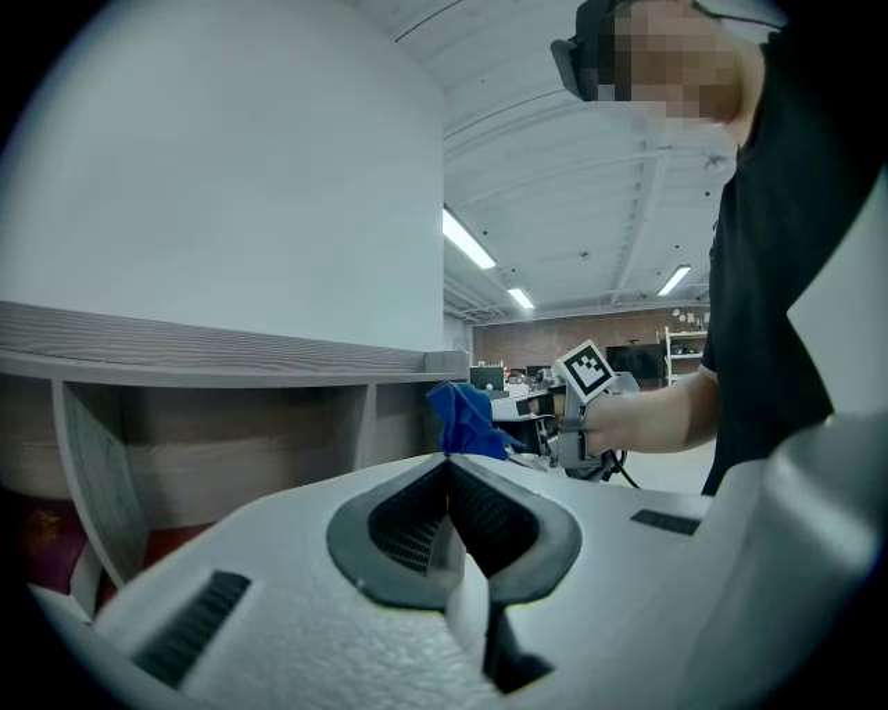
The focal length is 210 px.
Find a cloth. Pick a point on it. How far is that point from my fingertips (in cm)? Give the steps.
Where the fingertips would meet: at (458, 446), depth: about 11.0 cm
Cloth: at (465, 422), depth: about 25.7 cm
Ahead = object depth - fingertip depth = 25.7 - 11.0 = 14.7 cm
Right of the fingertips: about 1.9 cm
Down from the fingertips: about 3.8 cm
Distance = sqrt(ahead^2 + right^2 + down^2) = sqrt(14.7^2 + 1.9^2 + 3.8^2) = 15.3 cm
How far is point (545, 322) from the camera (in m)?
4.41
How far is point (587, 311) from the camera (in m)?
3.98
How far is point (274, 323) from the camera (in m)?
0.26
